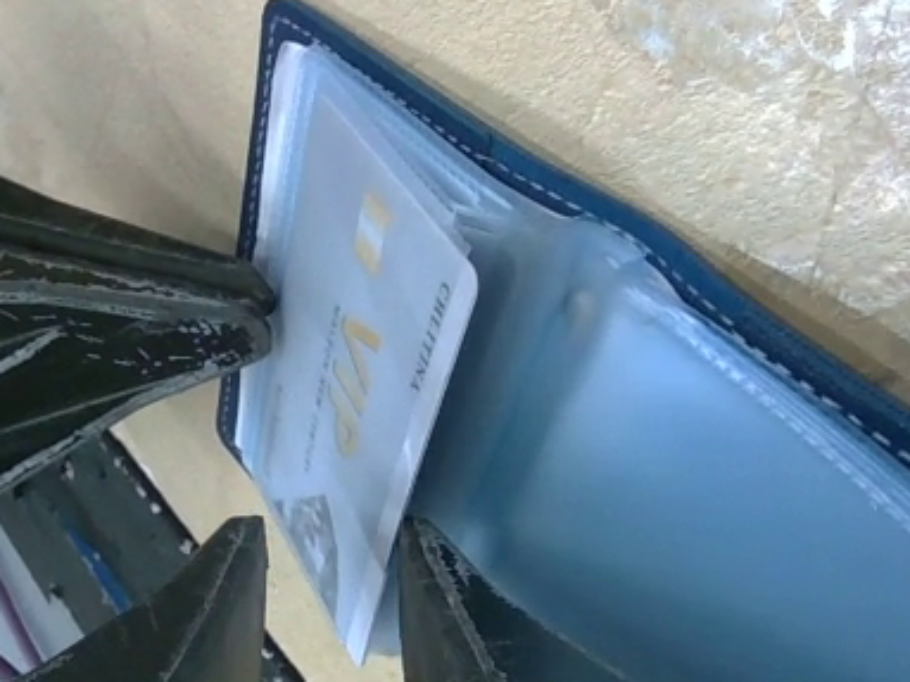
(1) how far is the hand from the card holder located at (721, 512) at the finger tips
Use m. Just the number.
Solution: 0.062
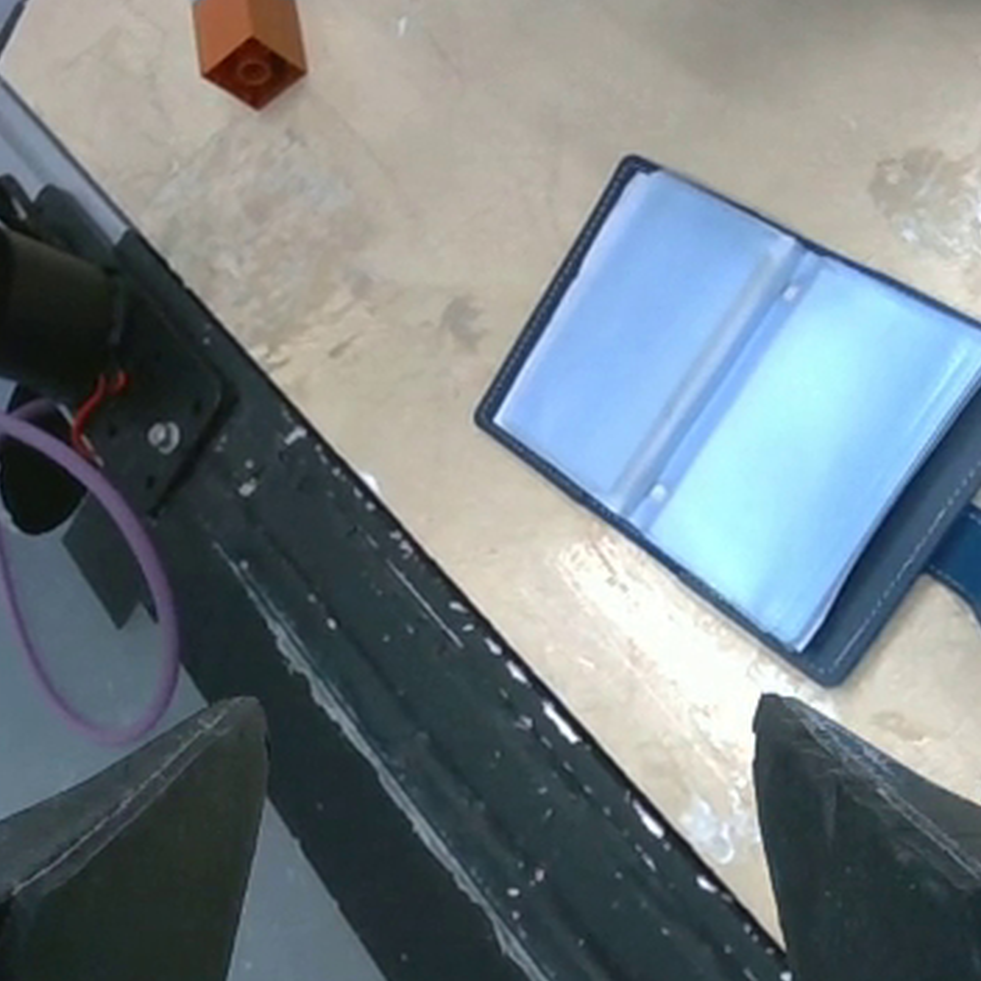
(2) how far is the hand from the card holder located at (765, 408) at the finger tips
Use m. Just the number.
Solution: 0.193
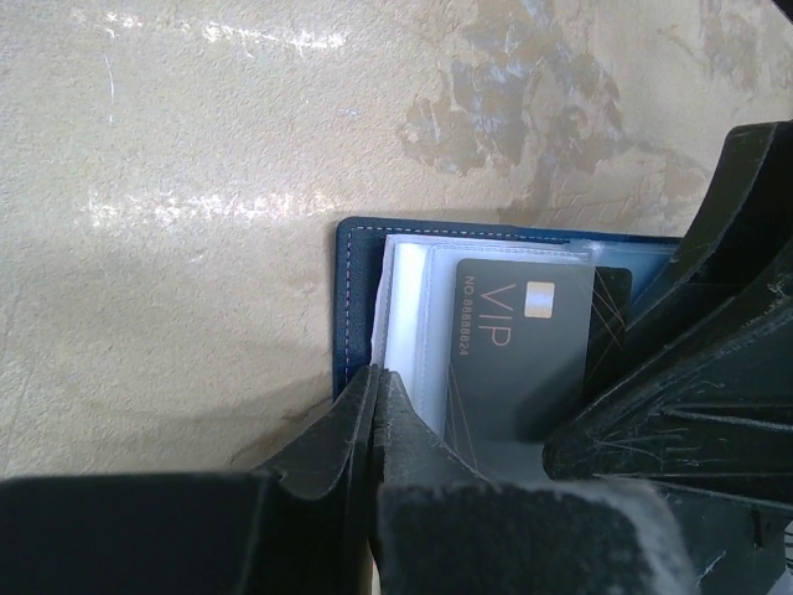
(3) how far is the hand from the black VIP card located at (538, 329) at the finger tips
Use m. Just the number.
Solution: 0.052
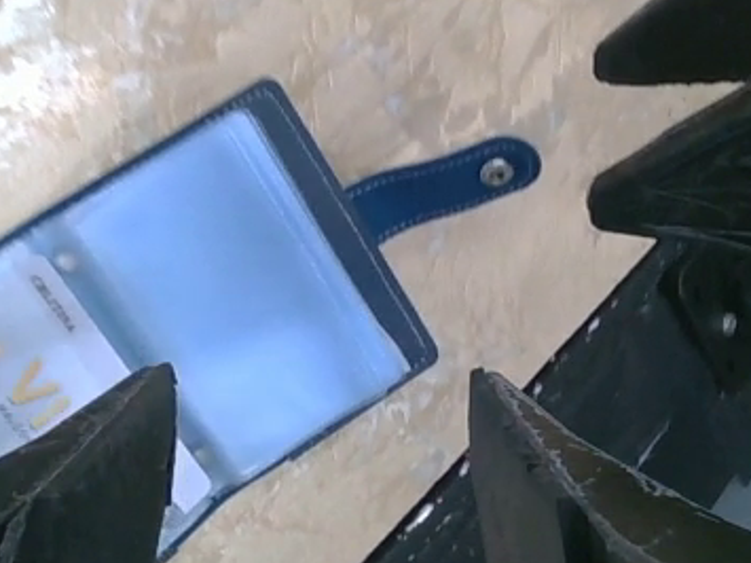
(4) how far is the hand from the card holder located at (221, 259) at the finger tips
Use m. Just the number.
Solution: 0.105
